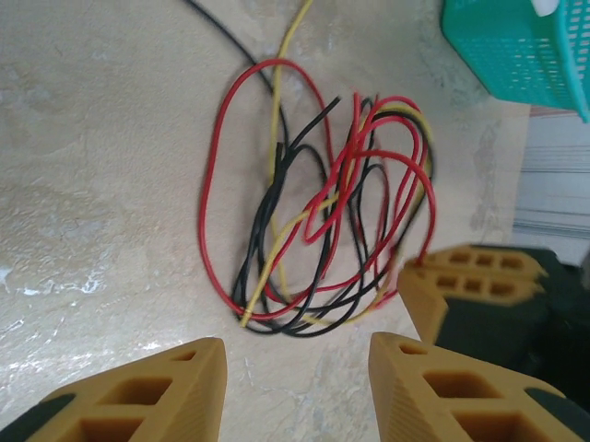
I'm aiming for the teal basket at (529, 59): left or right from here?

Right

Along the tool's pointing axis, how far past the tip is the teal basket? Roughly is fine.

30 centimeters

